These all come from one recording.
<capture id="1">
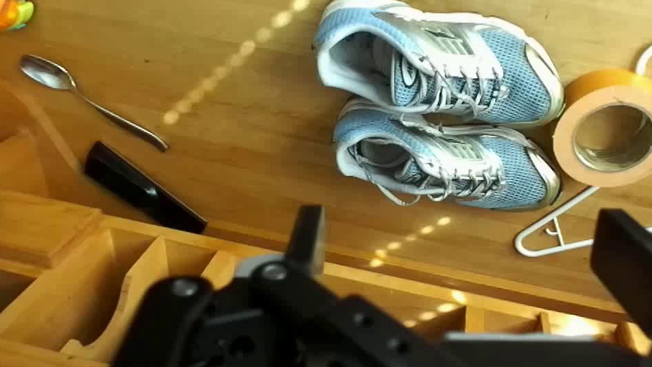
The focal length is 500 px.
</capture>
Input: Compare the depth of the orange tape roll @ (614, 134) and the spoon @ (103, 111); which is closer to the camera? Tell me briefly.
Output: It looks like the orange tape roll is nearer.
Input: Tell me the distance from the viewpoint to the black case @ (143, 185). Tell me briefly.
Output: That's 0.726 meters.
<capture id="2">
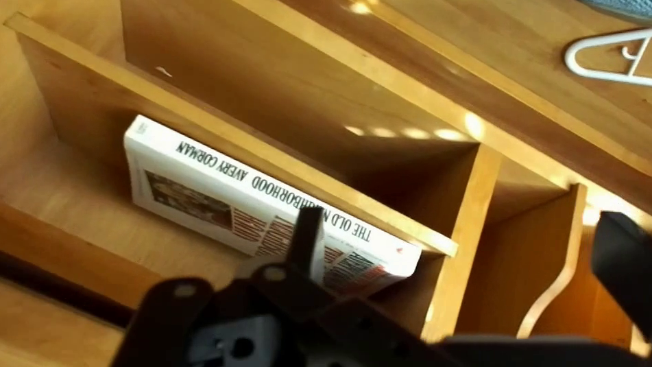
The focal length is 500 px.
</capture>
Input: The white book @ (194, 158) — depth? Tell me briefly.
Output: Depth: 0.281 meters.
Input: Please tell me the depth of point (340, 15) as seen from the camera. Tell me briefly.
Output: Maybe 0.480 meters.
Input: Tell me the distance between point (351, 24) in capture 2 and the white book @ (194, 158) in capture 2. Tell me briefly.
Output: Roughly 0.266 meters.
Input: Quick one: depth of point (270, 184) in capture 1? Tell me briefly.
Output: Roughly 0.702 meters.
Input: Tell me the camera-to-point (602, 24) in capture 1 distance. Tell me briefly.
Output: Roughly 0.483 meters.
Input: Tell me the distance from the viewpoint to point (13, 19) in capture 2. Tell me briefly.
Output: Its depth is about 0.261 meters.
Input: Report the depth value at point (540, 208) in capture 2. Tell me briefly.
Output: Depth: 0.363 meters.
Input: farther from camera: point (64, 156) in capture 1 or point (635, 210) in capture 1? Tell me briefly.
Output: Point (64, 156) in capture 1 is farther.
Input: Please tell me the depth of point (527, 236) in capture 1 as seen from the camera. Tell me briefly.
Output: 0.640 meters from the camera.
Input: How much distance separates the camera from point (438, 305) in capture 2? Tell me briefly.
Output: The depth is 0.279 meters.
